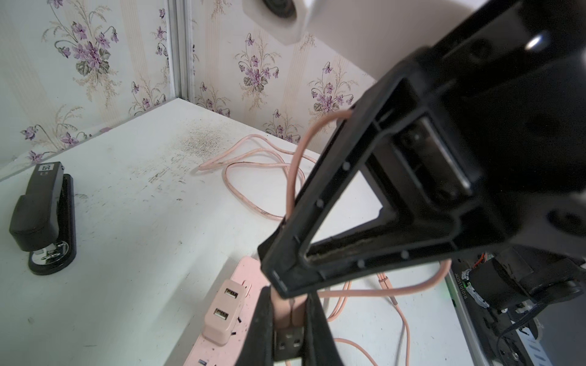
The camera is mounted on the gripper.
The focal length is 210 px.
[request] What is the depth gap between the gripper fingertips and the pink power strip near (208, 353), along the approach direction only?
[reply] 0.043m
[request] pointing at the pink power strip near (208, 353): required horizontal and vertical move
[reply] Left 0.078m, down 0.140m
